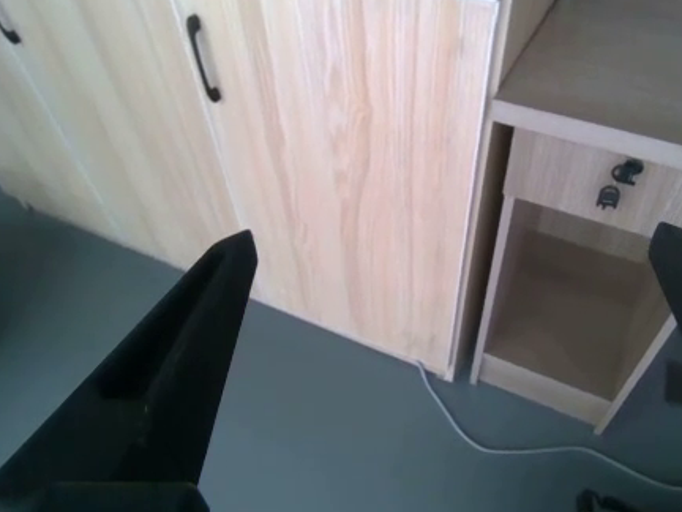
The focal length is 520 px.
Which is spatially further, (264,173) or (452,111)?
(264,173)

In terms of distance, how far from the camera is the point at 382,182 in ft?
2.602

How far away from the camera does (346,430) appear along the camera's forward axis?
3.668 ft

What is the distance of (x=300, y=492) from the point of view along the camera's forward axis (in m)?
1.047

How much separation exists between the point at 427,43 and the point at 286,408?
2.791 feet

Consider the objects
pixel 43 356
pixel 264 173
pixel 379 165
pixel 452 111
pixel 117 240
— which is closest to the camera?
pixel 452 111

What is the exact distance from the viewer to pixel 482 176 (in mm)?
687

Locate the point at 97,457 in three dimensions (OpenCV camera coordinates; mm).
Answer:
(-34, 29, 77)

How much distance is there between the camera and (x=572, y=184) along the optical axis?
2.079ft

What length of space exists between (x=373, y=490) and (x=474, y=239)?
1.872 ft

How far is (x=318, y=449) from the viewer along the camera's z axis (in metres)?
1.101

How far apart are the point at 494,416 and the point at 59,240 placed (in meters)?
1.336

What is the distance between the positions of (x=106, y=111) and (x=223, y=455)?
73.6cm

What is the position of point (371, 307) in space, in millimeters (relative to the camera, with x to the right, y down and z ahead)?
(66, 108, 1060)

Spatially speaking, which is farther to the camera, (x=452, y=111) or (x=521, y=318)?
(x=521, y=318)

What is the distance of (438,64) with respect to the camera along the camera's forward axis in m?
0.608

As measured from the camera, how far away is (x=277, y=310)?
1346 millimetres

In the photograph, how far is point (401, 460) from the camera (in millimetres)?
1059

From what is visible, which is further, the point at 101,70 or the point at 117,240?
the point at 117,240

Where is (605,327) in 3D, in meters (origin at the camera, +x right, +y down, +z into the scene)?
(0.569, 0.156, 1.050)

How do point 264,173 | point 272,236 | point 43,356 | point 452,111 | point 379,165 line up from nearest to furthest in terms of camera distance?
point 452,111 < point 379,165 < point 264,173 < point 272,236 < point 43,356

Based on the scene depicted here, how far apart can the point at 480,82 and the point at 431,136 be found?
0.357 feet

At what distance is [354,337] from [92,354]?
657 mm
